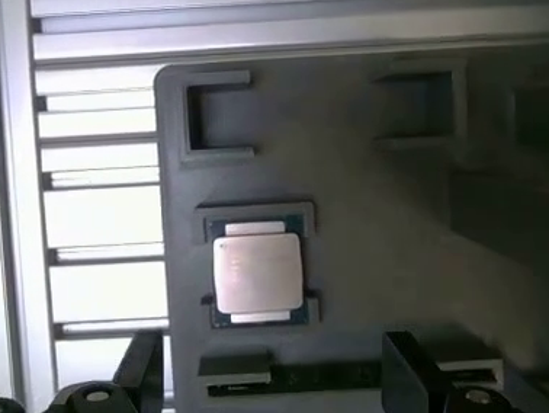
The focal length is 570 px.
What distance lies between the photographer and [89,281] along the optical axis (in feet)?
0.959

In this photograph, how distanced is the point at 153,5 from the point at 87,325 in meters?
0.168

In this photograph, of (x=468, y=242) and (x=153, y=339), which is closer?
(x=153, y=339)

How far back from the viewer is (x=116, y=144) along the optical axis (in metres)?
0.285

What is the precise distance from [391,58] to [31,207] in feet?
0.645

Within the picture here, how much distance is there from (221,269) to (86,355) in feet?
0.295

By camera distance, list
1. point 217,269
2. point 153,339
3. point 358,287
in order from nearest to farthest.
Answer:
point 153,339
point 217,269
point 358,287

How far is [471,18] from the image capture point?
0.289m

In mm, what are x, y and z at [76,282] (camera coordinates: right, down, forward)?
(-103, 39, 292)

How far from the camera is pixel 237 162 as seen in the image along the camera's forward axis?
0.928 ft

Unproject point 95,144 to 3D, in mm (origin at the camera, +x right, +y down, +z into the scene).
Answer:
(-91, -31, 284)

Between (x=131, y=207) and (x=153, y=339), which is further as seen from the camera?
(x=131, y=207)

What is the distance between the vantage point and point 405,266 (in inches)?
11.63

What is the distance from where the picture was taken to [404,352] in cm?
13.1

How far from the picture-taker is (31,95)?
10.97 inches

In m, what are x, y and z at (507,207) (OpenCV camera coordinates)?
(0.088, 0.000, 0.224)

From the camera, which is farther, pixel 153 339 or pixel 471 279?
pixel 471 279

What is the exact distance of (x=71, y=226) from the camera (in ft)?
0.946

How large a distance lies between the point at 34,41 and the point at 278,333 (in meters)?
0.190

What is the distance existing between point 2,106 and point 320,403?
22.3 centimetres

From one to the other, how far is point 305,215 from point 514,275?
11.3 cm

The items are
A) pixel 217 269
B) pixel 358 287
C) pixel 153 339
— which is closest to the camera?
pixel 153 339

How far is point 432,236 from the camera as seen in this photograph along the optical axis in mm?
294
